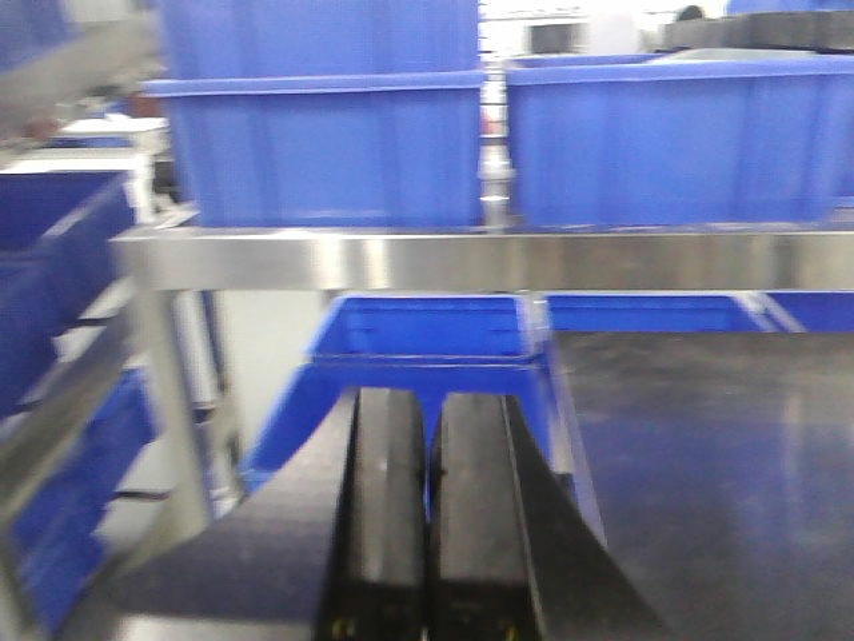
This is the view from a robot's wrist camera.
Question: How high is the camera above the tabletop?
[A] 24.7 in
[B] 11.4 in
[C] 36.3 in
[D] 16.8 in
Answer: [B]

